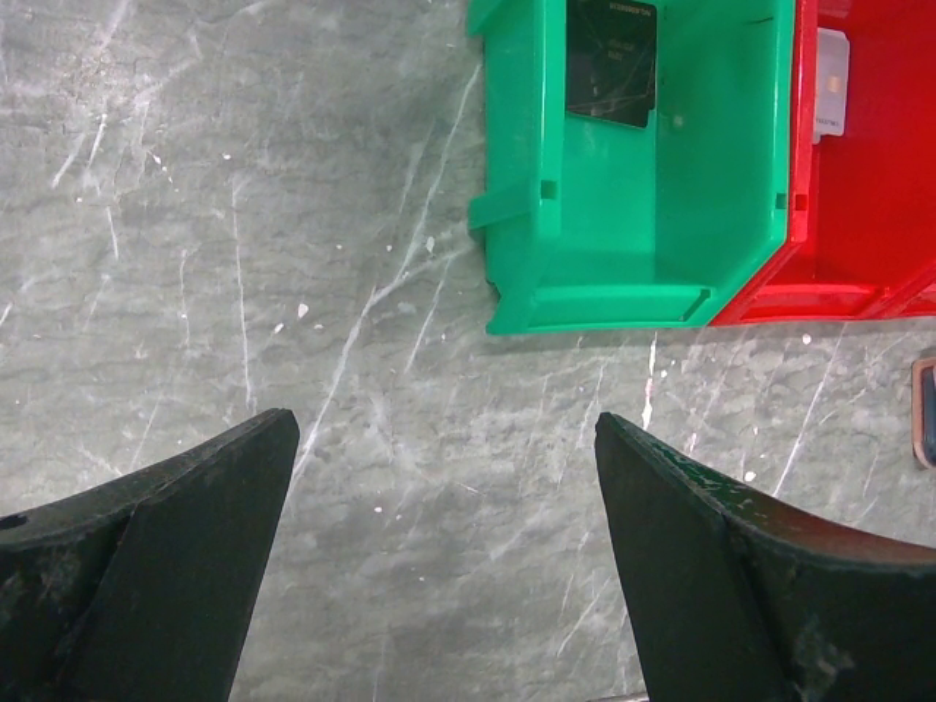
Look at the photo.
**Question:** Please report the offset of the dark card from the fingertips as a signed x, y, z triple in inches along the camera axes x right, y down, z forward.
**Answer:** [2.8, -7.2, 5.6]

